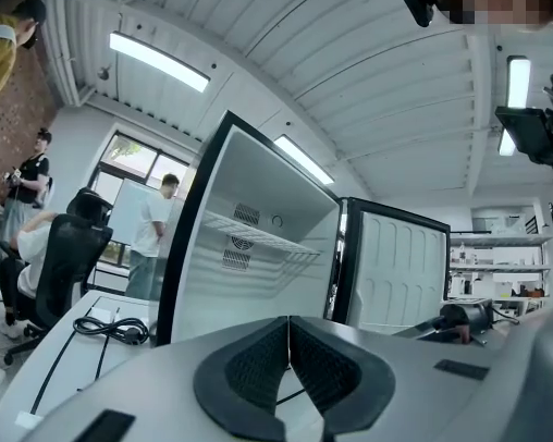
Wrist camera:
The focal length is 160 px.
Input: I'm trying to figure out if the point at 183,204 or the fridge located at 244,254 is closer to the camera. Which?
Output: point at 183,204
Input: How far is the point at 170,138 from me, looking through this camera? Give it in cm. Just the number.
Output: 257.1
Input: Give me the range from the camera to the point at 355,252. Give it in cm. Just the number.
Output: 42.0
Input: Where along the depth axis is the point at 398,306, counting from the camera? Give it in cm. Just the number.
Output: 37.4
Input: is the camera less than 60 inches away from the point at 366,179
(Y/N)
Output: N.
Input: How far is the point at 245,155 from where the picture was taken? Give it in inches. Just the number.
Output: 13.3
